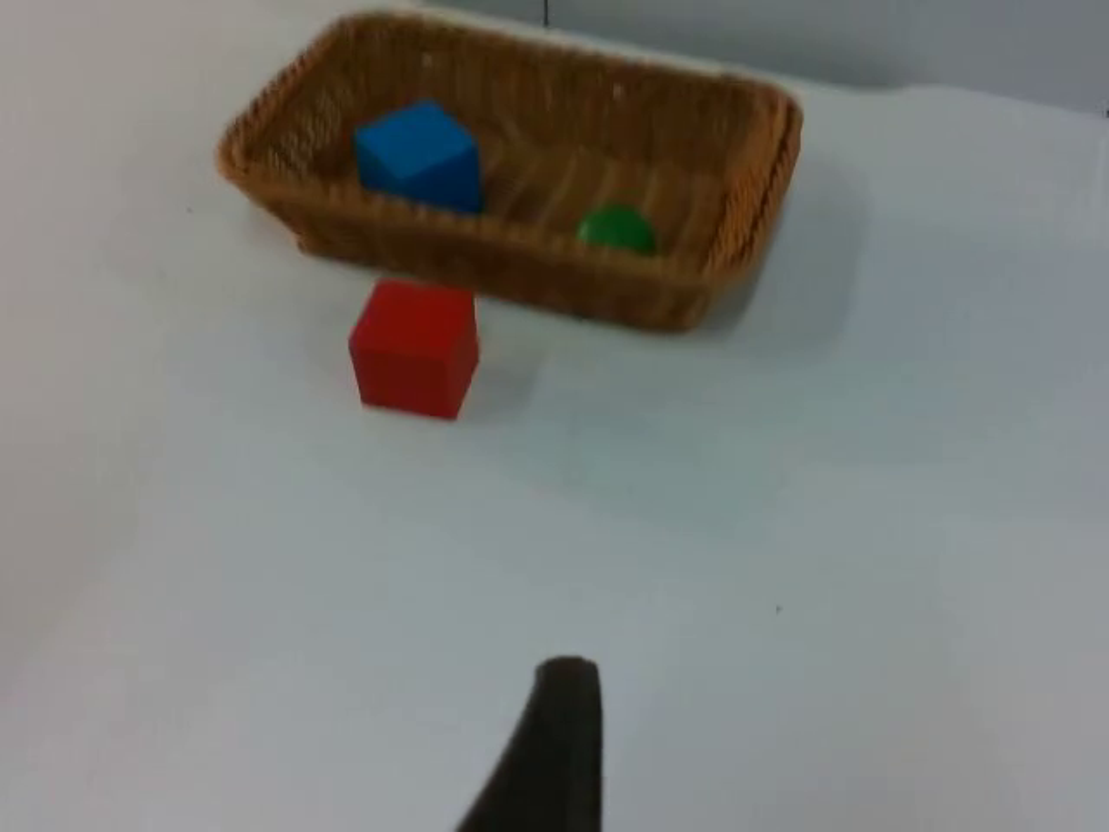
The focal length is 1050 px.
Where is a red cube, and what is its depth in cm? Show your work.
Pixel: (413, 347)
Edges: (404, 412), (422, 285)
Apparent size = sqrt((422 - 404)**2 + (412 - 285)**2) = 128 px
True size ~ 6.3 cm
Depth = focal length * true size / apparent size = 1050 * 6.3 / 128 = 51.7 cm
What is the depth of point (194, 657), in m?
0.45
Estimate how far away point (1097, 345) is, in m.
0.57
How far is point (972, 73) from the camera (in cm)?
72.1
